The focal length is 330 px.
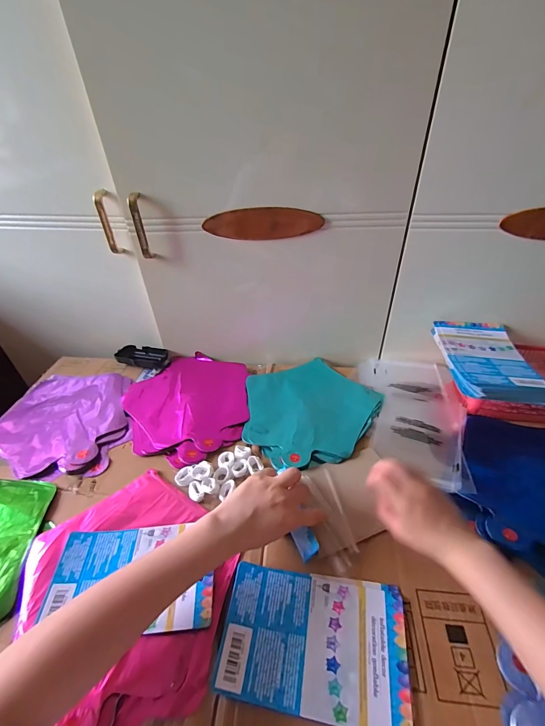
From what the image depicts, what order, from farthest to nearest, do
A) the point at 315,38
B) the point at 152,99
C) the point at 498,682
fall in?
1. the point at 315,38
2. the point at 152,99
3. the point at 498,682

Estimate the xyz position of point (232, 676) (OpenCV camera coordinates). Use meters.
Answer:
(-0.039, 0.306, 0.316)

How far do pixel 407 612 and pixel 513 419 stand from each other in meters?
0.373

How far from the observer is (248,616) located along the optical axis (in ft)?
1.155

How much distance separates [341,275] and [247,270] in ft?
0.640

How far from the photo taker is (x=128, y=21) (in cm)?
46.8

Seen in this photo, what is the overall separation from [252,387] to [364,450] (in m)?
0.238

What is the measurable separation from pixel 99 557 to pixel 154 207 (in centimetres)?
51.5

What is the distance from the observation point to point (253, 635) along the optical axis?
0.340m

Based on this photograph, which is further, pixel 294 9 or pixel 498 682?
pixel 294 9

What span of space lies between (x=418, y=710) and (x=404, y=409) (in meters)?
0.383

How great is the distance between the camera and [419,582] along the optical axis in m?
0.375

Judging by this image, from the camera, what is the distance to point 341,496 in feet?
1.502

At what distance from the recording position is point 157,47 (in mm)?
498

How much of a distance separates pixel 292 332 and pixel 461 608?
0.523 metres

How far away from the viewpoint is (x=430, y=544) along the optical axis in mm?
352

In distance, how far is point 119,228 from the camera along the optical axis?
603 mm

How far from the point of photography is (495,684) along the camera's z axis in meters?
0.312

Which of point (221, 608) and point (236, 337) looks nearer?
point (221, 608)

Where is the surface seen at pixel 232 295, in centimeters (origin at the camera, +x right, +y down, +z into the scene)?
(-8.3, -13.7, 68.7)

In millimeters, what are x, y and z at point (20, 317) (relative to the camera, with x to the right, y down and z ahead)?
(-724, -128, 955)

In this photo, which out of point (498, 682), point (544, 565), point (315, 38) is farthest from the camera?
point (315, 38)
